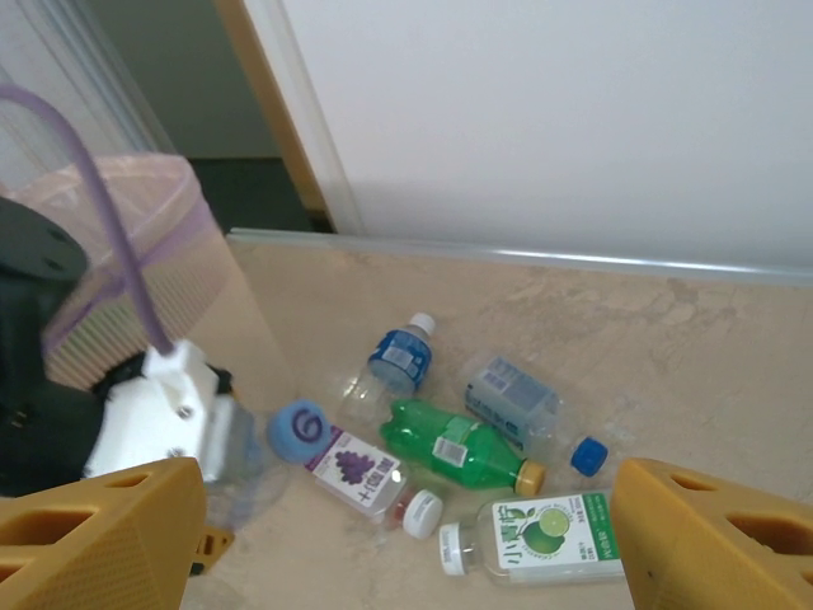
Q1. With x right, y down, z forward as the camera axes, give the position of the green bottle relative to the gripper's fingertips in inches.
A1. (2.0, 3.9, 14.1)

